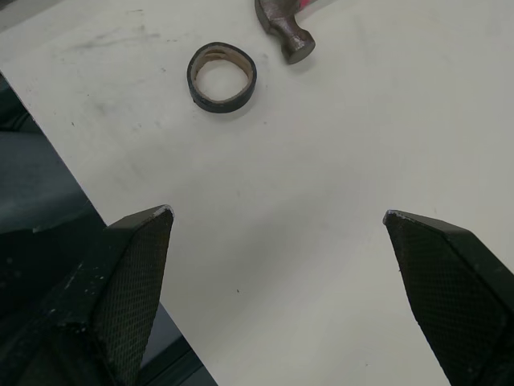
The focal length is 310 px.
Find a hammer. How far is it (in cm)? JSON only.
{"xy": [275, 14], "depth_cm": 19.8}
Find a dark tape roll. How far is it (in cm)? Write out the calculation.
Pixel: (214, 51)
Edge pixels: (212, 112), (229, 44)
Size in pixels = √((229 - 212)² + (112 - 44)²) = 70 px
Physical size ≈ 4.4 cm
Distance from the camera = focal length · physical size / size in pixels = 310 · 4.4 / 70 = 19.5 cm
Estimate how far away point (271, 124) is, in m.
0.209
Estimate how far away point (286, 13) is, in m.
0.198
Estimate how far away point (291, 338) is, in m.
0.196
